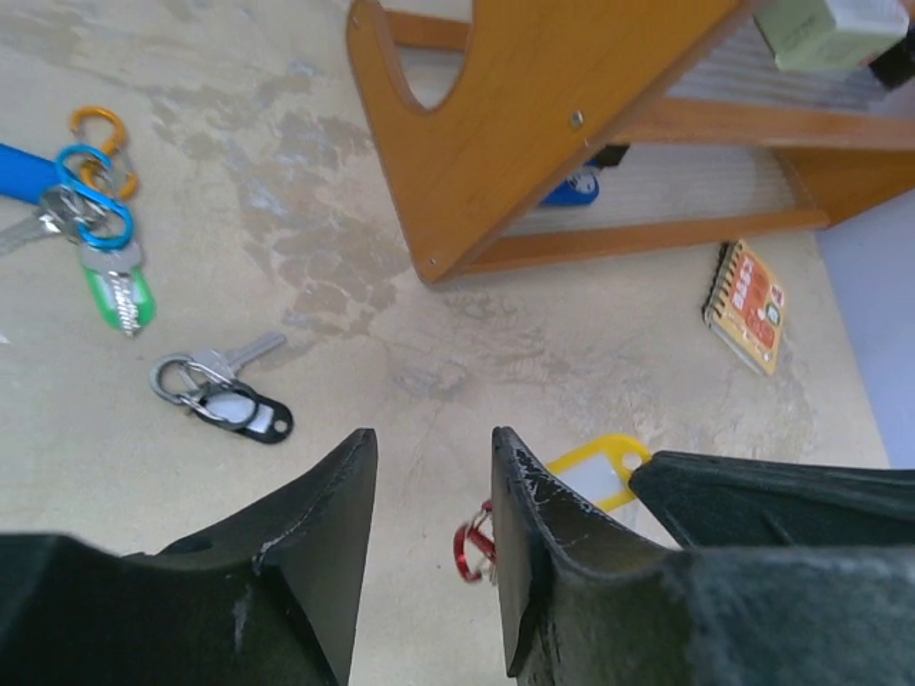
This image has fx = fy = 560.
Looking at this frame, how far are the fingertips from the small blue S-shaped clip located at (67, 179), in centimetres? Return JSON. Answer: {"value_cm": 23}
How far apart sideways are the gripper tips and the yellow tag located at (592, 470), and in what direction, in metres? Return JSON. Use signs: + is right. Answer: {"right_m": 0.05}
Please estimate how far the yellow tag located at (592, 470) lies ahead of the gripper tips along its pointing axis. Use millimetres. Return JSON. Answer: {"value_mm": 8}
